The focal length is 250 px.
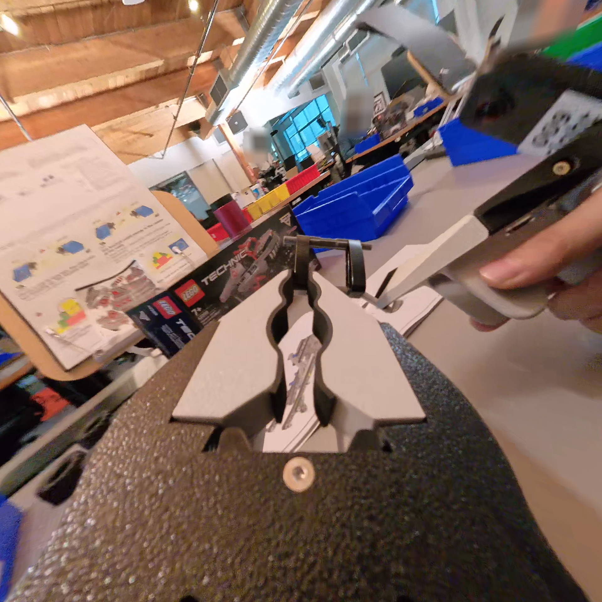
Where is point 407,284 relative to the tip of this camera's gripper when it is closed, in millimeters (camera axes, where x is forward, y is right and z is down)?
(-11, 60, 5)

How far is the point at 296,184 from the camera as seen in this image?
2.152m

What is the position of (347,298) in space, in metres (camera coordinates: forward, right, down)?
(0.110, 0.020, -0.001)

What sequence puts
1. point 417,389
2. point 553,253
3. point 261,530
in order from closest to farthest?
point 261,530 → point 417,389 → point 553,253

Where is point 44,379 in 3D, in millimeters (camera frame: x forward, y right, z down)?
(1556, -1577, 486)

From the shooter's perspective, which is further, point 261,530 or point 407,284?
point 407,284

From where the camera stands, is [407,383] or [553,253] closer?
[407,383]

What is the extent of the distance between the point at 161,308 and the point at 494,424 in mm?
382

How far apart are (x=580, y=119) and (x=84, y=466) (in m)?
0.564

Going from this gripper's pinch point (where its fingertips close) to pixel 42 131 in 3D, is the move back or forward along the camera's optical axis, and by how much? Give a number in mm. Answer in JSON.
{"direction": "forward", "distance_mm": 3737}

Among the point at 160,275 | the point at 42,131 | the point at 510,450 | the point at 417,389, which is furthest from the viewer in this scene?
the point at 42,131

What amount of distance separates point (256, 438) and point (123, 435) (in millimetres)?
184

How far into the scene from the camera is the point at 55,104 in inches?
153.98

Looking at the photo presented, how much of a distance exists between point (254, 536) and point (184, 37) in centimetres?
574.8

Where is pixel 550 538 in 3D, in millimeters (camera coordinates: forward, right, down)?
(112, 111, 106)

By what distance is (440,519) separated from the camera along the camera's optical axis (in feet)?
0.145

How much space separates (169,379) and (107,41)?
5311 mm

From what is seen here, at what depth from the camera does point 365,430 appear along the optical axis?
0.201 feet

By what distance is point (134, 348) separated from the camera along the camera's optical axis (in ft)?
1.643

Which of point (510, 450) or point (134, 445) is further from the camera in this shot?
point (510, 450)

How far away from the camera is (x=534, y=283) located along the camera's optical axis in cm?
12.3

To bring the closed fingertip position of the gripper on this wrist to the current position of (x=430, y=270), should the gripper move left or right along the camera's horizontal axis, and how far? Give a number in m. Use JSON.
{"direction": "right", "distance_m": 0.070}

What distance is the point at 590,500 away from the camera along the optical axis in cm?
11.5

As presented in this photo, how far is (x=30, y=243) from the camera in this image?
426 mm

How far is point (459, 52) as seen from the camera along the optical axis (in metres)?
0.943

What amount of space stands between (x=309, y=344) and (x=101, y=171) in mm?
549

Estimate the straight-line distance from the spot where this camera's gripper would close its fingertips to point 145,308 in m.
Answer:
0.308
